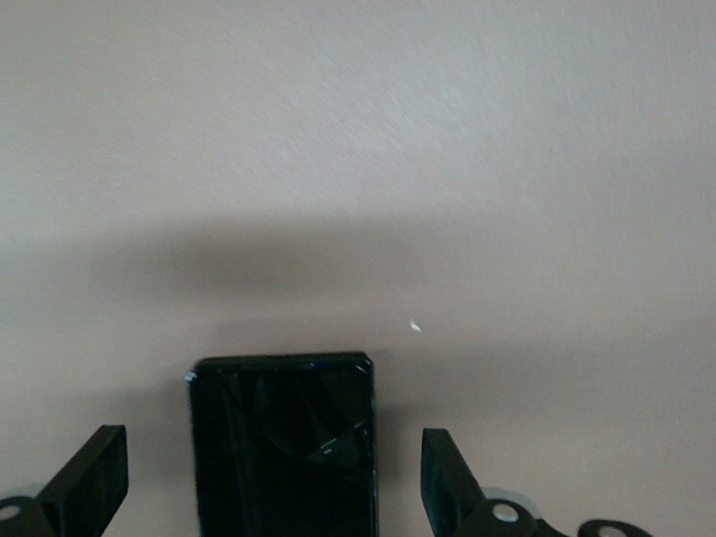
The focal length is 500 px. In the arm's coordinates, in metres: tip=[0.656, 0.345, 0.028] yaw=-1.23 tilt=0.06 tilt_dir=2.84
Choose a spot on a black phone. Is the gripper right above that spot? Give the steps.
Black phone: at (281, 422)
Where the gripper would land: (282, 406)
Error right in the image ≈ 0.000 m
Error up in the image ≈ -0.006 m
Image right, in the arm's axes = (cos(yaw), sin(yaw)) = (cos(-1.23), sin(-1.23)) = (0.334, -0.942)
Image up, in the arm's axes = (-sin(yaw), cos(yaw)) = (0.942, 0.334)
Move = error right × image right + error up × image up = 0.000 × (0.334, -0.942) + (-0.006) × (0.942, 0.334) = (-0.006, -0.002) m
Target = tip + move = (0.656, 0.345) + (-0.006, -0.002) = (0.650, 0.343) m
Distance to move = √((-0.006)² + (-0.002)²) = 0.006 m
Lined up (within 0.02 m)? 0.006 < 0.02, so yes
